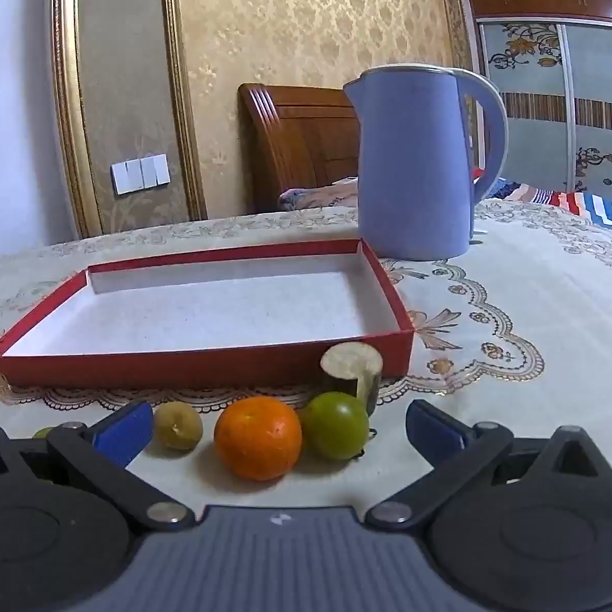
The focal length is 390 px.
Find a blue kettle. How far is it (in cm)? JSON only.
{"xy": [420, 195], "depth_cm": 40.8}
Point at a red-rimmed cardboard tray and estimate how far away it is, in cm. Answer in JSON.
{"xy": [257, 315], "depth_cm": 33.5}
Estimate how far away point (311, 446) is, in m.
0.20
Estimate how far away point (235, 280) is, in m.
0.41
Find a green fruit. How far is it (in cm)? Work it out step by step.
Location: (334, 420)
Edge pixels: (302, 425), (369, 425)
Span in the image = 369 - 302 = 67 px
Actual span ~ 3.3 cm
Distance = focal length * actual span / span in the image = 390 * 3.3 / 67 = 19.2 cm
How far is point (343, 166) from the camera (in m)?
1.49
